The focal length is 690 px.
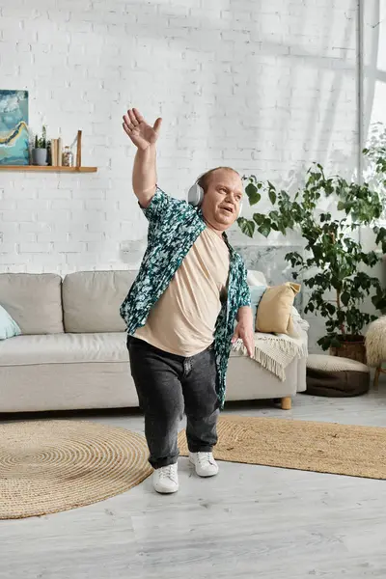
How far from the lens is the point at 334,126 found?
5004mm

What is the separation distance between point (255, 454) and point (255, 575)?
1.09 metres

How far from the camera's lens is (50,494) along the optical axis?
2.48 m

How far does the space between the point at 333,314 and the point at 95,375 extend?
1.96m

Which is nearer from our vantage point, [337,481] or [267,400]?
[337,481]

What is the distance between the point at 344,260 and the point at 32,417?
87.2 inches

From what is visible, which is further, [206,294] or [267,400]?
[267,400]

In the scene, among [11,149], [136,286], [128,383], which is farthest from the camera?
[11,149]

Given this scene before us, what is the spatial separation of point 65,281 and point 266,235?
1.35 metres

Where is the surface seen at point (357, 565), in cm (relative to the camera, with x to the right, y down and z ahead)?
(45, 76, 190)

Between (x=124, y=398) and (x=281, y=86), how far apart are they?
2575mm

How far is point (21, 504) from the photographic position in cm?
238

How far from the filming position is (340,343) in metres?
4.64

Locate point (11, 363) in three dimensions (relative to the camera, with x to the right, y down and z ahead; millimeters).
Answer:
(-934, 379, 3543)

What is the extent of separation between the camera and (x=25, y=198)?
4.55 m

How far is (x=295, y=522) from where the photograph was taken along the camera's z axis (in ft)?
7.30

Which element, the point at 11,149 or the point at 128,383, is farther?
the point at 11,149

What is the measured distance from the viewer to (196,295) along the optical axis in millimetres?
2455

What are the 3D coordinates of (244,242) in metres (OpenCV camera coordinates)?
(0.37, -0.33, 4.90)

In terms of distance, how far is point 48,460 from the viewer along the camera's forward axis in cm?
288

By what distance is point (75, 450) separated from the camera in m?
3.02

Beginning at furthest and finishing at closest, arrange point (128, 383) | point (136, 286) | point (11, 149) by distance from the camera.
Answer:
point (11, 149)
point (128, 383)
point (136, 286)

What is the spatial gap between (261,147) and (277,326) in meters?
1.57
